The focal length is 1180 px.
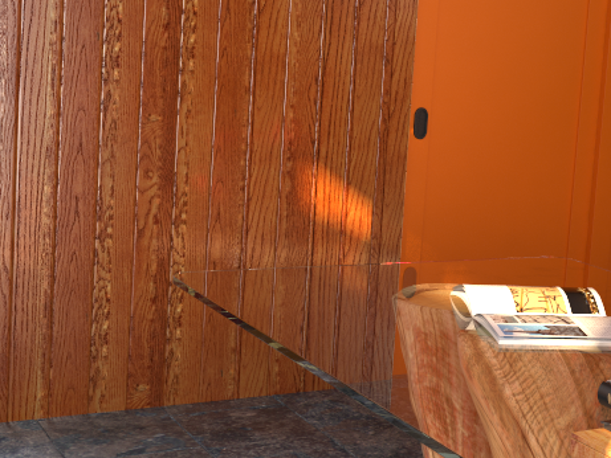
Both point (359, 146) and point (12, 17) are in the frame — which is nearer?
point (12, 17)

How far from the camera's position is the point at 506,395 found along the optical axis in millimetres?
1932

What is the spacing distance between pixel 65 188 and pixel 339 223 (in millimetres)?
925

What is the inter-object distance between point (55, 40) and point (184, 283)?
1153mm

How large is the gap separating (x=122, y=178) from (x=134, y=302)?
0.39 metres

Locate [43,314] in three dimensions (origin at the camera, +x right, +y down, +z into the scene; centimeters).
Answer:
(-77, 25, 360)

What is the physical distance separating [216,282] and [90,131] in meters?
1.07

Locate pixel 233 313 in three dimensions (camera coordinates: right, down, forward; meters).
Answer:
(-0.14, 0.17, 2.40)

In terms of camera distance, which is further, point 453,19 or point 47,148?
point 453,19

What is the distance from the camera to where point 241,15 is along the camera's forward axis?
12.1 feet

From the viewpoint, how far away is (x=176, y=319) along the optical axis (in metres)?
3.78

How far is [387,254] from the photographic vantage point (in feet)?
13.4

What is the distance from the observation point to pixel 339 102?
389 cm

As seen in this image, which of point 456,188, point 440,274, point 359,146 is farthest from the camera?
point 456,188

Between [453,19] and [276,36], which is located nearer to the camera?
[276,36]

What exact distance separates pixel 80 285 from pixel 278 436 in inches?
29.6

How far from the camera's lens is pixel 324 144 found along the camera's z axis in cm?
390

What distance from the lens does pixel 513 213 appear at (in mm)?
4345

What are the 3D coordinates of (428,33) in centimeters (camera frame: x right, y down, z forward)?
(43, -68, 404)

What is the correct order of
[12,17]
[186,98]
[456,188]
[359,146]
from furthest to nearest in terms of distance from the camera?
1. [456,188]
2. [359,146]
3. [186,98]
4. [12,17]

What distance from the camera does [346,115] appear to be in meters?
3.91

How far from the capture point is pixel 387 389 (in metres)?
1.93

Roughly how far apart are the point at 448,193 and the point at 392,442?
1.03m
